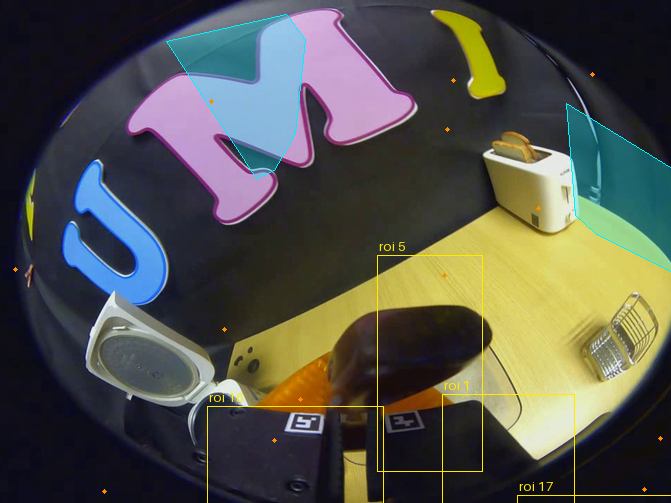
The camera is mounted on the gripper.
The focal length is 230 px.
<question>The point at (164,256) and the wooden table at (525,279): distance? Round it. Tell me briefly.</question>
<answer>Around 0.66 meters, point to point.</answer>
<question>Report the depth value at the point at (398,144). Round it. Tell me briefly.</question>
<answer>0.32 meters or so.</answer>
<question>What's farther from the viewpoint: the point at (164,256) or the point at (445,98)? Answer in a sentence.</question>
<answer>The farther one is the point at (164,256).</answer>
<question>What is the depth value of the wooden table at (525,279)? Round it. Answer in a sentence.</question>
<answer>The wooden table at (525,279) sits about 0.30 meters away.</answer>
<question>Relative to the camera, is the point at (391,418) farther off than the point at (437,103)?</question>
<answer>No</answer>
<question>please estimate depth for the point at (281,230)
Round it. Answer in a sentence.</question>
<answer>The depth is 0.38 meters.</answer>
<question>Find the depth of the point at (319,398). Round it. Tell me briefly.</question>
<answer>Depth: 0.08 meters.</answer>
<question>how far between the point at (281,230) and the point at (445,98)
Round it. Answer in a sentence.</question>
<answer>They're about 0.40 meters apart.</answer>
